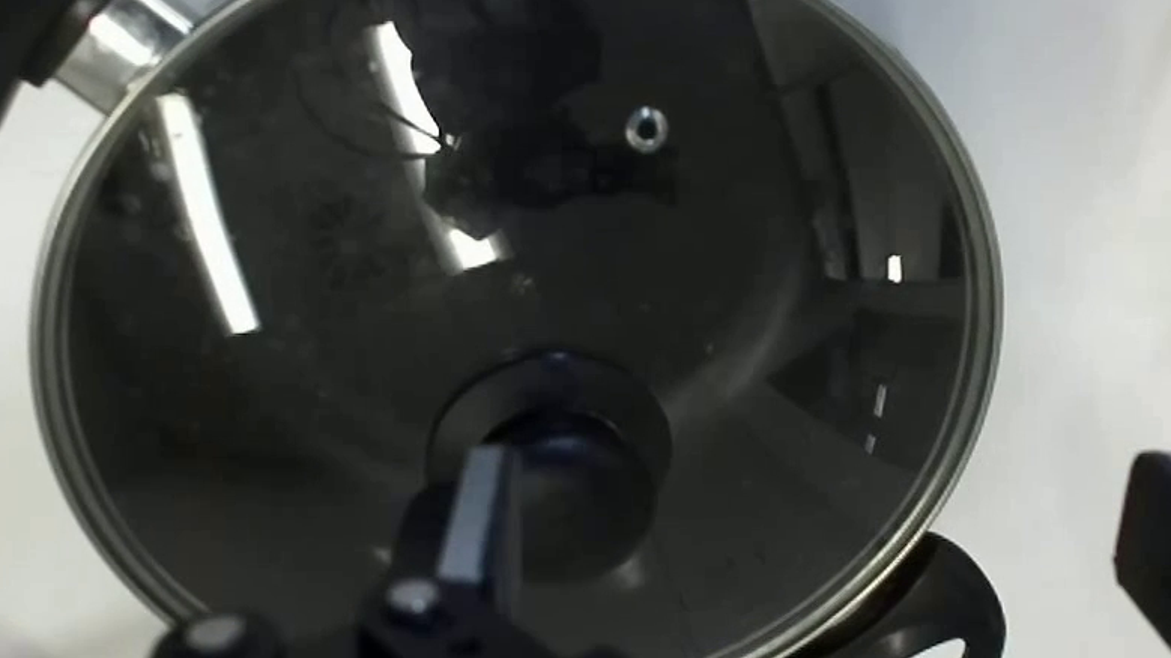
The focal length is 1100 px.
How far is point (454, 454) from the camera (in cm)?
25.4
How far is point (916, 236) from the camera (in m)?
0.29
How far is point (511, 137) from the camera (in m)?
0.24
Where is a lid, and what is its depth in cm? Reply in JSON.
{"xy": [537, 147], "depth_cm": 24.5}
